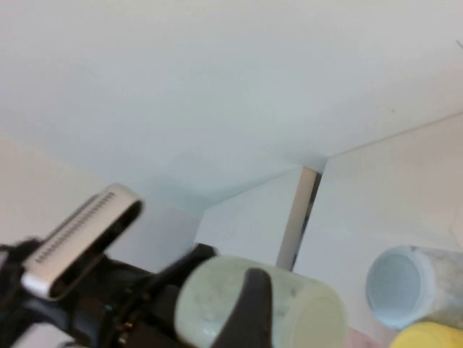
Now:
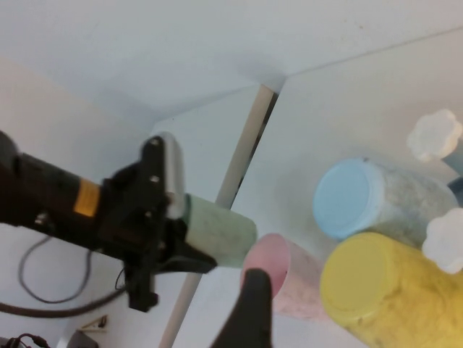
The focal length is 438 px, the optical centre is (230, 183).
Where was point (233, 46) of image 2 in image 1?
[273, 136]
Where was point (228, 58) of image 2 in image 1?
[270, 146]
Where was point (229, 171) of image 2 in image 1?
[281, 253]
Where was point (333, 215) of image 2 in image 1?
[388, 305]
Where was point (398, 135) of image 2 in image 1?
[446, 211]
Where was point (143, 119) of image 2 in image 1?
[194, 206]
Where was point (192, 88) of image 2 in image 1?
[238, 174]
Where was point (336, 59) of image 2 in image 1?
[373, 139]
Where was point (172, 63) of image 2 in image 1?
[218, 155]
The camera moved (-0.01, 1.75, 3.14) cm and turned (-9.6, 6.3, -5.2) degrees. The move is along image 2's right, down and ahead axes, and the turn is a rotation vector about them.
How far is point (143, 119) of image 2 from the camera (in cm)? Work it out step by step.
Same point in image 1: (194, 206)
Lens distortion: small
Without the rotation = (194, 206) rotated by (9.6, -6.3, 5.2) degrees = (146, 127)
Shift in y = 127 - 119 = 8 px, too small to triangulate
Depth: about 132.2 cm
